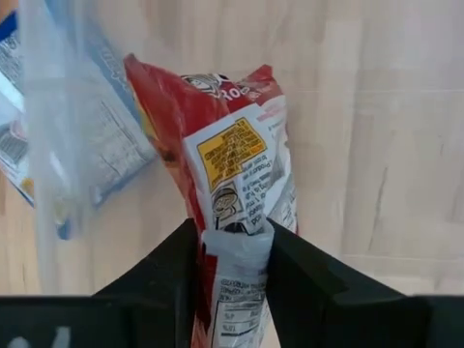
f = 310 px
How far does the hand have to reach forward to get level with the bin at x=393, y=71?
11.1 centimeters

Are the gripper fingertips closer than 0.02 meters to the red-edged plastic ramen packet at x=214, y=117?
No

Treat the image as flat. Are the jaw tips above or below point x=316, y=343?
Above

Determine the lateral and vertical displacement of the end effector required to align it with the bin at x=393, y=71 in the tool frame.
11.1 centimeters to the right; 4.9 centimeters up

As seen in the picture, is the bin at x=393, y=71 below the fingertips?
No

